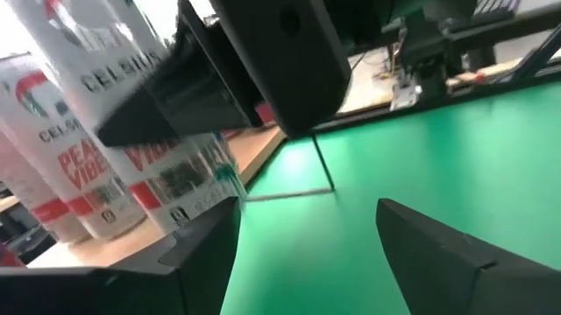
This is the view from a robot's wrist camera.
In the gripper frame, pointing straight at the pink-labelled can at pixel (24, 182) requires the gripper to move down.
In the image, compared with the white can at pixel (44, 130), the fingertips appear lower.
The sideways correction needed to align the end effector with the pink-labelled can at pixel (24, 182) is 23.1 centimetres left.
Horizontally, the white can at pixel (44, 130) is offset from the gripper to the left.
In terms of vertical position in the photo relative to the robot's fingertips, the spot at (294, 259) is further down.
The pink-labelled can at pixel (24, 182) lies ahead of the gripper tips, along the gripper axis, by 12.1 centimetres.
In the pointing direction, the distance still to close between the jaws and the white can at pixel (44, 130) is 10.3 centimetres.
